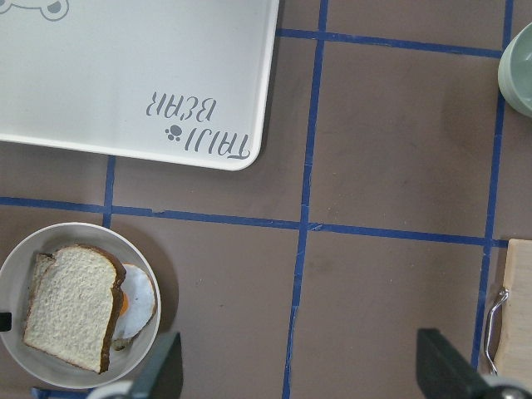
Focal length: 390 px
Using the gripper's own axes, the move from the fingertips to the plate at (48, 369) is 0.279 meters left, 0.182 meters down and 0.288 meters forward.
